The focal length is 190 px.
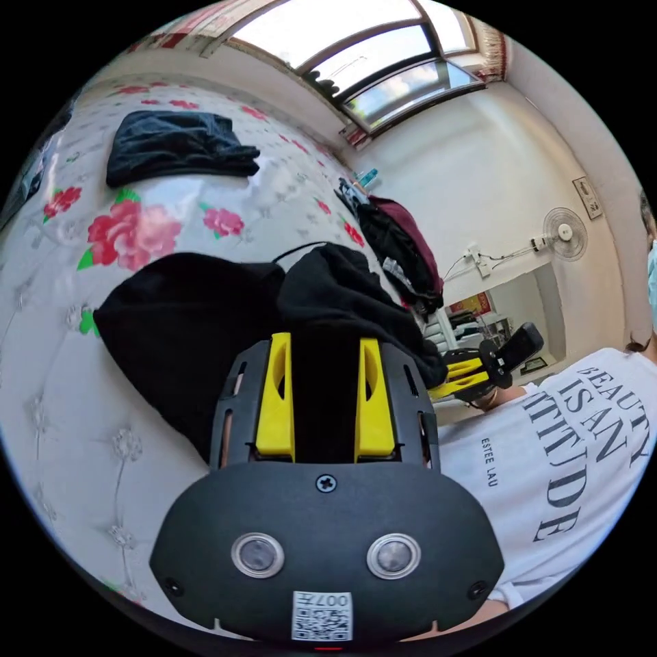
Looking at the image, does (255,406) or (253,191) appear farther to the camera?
(253,191)

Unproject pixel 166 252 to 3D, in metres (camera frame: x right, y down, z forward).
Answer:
(-0.224, -0.112, 0.192)

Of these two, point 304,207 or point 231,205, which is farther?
point 304,207

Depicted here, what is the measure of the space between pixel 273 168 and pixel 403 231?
687 mm

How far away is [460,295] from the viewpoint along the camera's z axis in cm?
167.8

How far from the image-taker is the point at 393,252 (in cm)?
82.9

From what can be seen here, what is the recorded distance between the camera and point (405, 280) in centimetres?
86.4

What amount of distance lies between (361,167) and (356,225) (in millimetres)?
1506

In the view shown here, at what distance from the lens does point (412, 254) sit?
840 mm

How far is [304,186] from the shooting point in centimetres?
60.2

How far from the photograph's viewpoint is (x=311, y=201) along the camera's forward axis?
582mm

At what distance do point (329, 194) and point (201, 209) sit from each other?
71.6 cm

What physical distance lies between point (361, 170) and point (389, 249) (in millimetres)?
1611

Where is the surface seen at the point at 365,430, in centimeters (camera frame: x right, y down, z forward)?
(1.3, 3.6, 6.7)

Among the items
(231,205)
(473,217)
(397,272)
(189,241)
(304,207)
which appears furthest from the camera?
(473,217)

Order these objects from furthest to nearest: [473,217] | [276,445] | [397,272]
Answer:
[473,217] > [397,272] > [276,445]

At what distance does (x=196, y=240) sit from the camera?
23.3 cm

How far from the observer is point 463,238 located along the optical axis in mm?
1456

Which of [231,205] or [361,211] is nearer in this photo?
[231,205]

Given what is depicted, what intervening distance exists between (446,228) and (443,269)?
0.405 m

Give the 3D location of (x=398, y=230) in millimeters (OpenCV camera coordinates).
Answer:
(340, -516, 855)

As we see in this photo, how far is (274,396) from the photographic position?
78mm

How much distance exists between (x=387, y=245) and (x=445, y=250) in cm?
121.6
